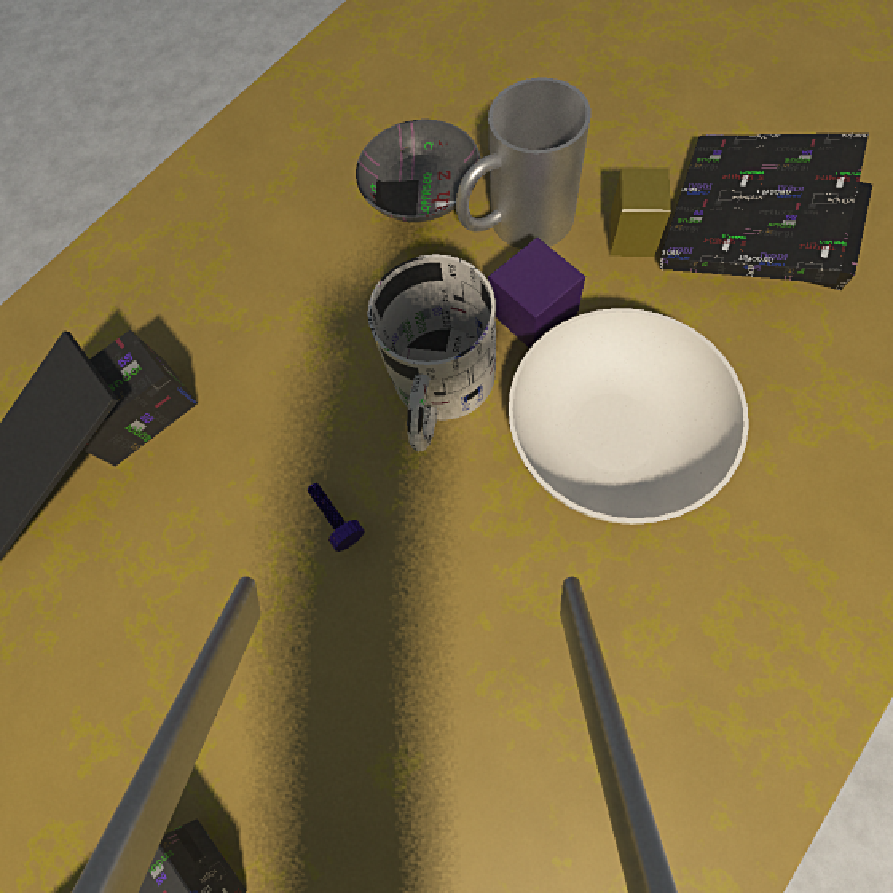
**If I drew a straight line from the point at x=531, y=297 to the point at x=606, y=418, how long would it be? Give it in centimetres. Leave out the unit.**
10.3

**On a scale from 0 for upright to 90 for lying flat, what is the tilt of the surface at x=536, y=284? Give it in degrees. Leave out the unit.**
90

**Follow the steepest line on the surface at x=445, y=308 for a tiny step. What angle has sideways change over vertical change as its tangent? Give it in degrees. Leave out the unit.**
1

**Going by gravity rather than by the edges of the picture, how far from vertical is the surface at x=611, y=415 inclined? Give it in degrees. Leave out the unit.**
90

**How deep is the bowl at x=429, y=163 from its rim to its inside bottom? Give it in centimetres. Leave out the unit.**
2.2

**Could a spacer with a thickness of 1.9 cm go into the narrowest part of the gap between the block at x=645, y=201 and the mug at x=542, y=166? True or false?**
True

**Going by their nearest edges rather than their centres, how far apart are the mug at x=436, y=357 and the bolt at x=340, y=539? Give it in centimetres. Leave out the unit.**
6.5

